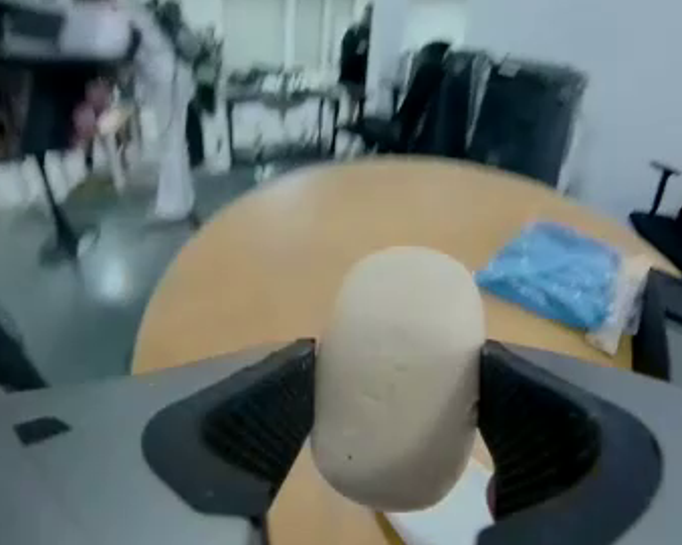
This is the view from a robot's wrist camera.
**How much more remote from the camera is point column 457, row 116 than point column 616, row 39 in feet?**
2.9

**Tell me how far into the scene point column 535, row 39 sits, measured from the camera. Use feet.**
4.8

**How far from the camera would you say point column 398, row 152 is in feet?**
6.0

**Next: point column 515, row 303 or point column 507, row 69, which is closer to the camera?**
point column 515, row 303

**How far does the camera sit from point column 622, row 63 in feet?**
3.4

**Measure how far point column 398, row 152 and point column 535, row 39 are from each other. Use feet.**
4.6

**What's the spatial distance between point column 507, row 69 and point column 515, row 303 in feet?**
5.1

